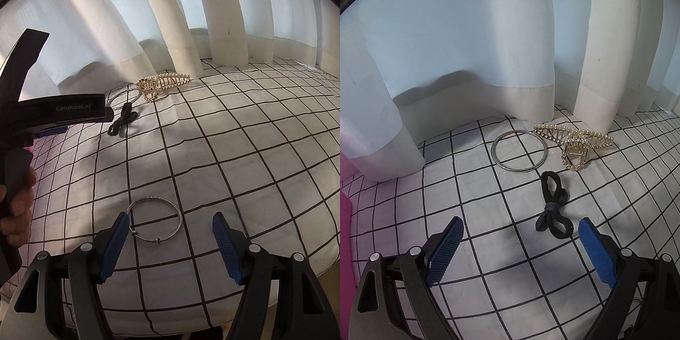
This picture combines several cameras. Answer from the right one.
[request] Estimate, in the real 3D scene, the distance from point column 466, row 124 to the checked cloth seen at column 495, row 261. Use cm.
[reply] 20.3 cm
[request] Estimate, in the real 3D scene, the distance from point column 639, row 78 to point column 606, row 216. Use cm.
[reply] 24.3 cm
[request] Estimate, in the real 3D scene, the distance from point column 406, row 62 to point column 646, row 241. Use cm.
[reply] 37.2 cm
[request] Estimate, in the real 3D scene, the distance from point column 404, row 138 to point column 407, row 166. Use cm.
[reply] 4.1 cm
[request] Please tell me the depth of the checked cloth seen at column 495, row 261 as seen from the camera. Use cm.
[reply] 13.3 cm
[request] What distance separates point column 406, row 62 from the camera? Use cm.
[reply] 14.2 cm
